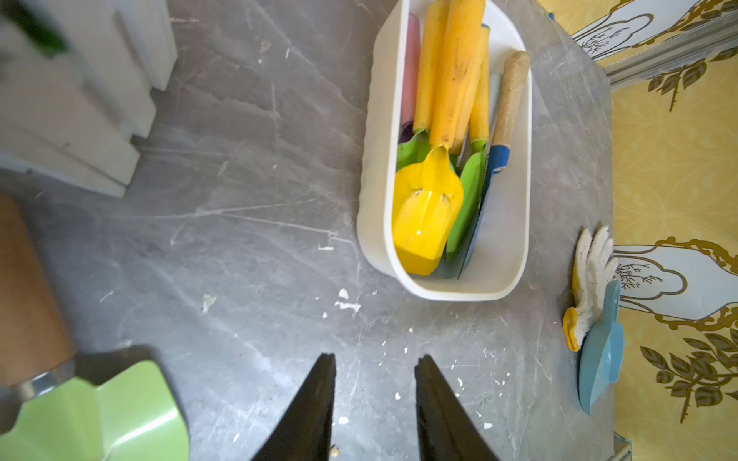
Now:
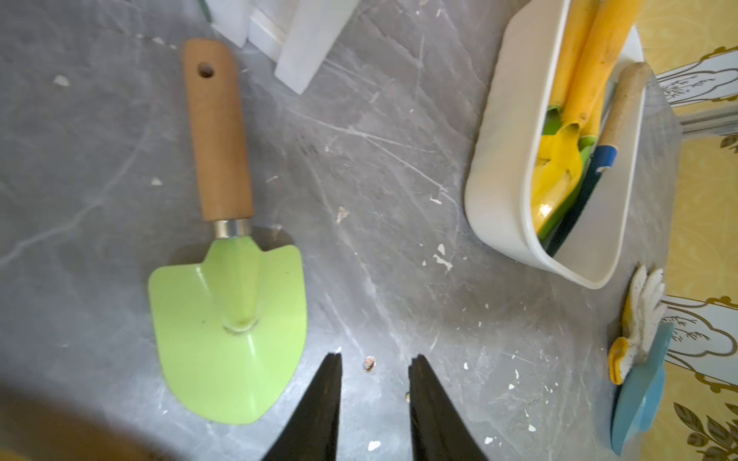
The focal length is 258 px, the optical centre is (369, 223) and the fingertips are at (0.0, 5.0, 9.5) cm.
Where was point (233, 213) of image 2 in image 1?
[32, 370]
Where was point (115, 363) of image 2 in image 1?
out of view
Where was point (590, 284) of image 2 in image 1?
[494, 295]
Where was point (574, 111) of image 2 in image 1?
[437, 134]
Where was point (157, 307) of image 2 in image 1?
out of view
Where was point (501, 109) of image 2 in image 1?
[373, 139]
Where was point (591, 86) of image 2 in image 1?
[448, 106]
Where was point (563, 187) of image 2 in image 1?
[444, 210]
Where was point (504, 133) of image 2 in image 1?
[376, 167]
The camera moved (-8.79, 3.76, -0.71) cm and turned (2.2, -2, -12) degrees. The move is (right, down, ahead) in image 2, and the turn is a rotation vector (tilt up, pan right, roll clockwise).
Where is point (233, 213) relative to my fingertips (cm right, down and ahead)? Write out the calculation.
Same point in image 1: (32, 370)
Lens distortion: small
With the camera's turn undone = (32, 370) rotated by (-2.2, 2, 12) degrees = (27, 305)
Parallax in x = 27 − 233 = -206 px
Pixels from centre = 27 − 369 = -342 px
Depth = (focal length × move right − pixels from centre × move ahead) / parallax = (258 × (-8.79) − (-342) × (-0.71)) / (-206) = (-2267.82 − 242.82) / (-206) = -2510.64 / (-206) = 12.2 cm
Right of the camera = (x − centre x) × depth / focal length = (233 − 369) × 12.2 / 258 = -6.4 cm
Down from the camera = (y − centre y) × depth / focal length = (213 − 223) × 12.2 / 258 = -0.5 cm
Offset = (right, down, depth) − fingertips = (-6.4, -0.5, 12.2) − (0.0, 5.0, 9.5) = (-6.4, -5.5, 2.7) cm
Would the fingertips close on that exact spot? no
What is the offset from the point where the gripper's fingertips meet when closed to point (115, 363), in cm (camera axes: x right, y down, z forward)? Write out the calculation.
Same point in image 1: out of view, so can't triangulate
Estimated depth ≈ 12.2 cm
Right of the camera ≈ -12.1 cm
Down from the camera ≈ 6.2 cm
Offset = (right, down, depth) − fingertips = (-12.1, 6.2, 12.2) − (0.0, 5.0, 9.5) = (-12.1, 1.2, 2.7) cm
Would the fingertips close on that exact spot? no
